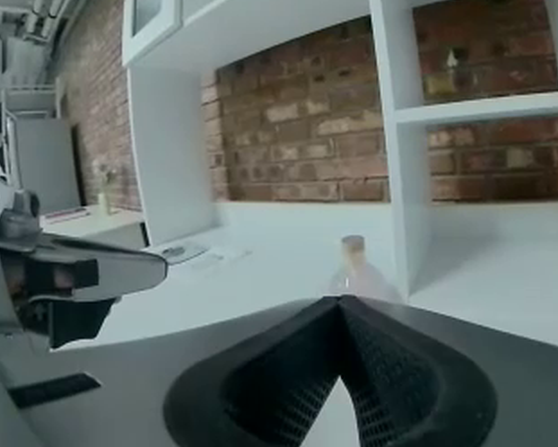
estimated depth of the bottle at (356,266): 13 in
the point at (155,327) distance from the bottle at (356,266): 12 in
range to the point at (479,297): 11 in
the point at (155,327)/the point at (119,196) farther from lens: the point at (119,196)
